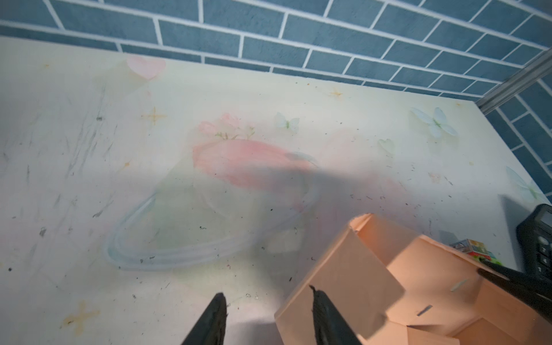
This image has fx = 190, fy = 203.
The approach-axis offset between the TCP and the small colourful packet near column 472, row 247 is 14.4 cm.
To line the gripper up with the small colourful packet near column 472, row 247, it needs to move 29.1 cm right.
